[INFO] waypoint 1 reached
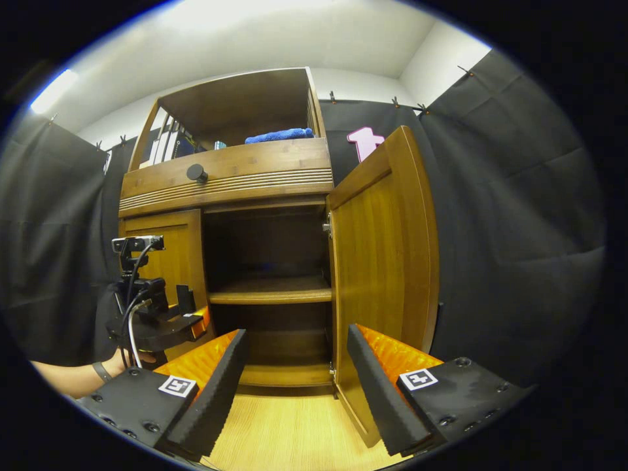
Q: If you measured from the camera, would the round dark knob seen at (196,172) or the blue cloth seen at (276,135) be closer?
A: The round dark knob.
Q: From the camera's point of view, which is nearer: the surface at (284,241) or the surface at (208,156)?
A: The surface at (208,156).
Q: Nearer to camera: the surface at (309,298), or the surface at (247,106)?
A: The surface at (309,298).
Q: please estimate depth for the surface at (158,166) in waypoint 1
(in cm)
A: 43.3 cm.
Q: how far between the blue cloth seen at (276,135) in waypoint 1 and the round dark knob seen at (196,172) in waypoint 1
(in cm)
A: 23.4 cm.
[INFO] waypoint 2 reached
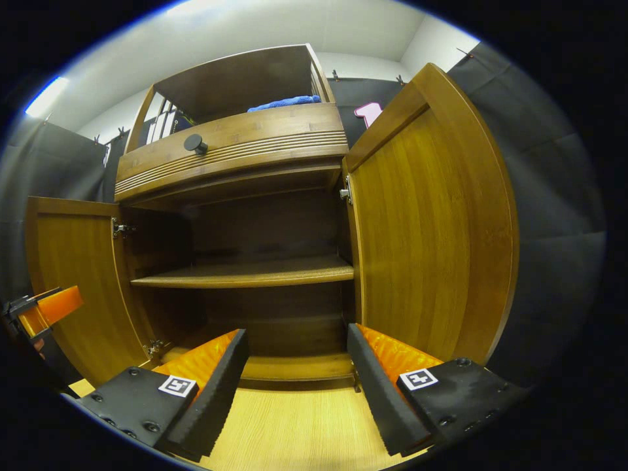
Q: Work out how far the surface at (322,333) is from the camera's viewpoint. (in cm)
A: 68.2 cm.
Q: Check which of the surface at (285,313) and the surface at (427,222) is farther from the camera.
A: The surface at (285,313).
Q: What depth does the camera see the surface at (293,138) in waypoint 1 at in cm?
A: 49.0 cm.
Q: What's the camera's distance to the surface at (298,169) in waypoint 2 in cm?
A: 38.9 cm.
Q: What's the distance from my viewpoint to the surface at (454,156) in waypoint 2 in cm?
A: 11.5 cm.
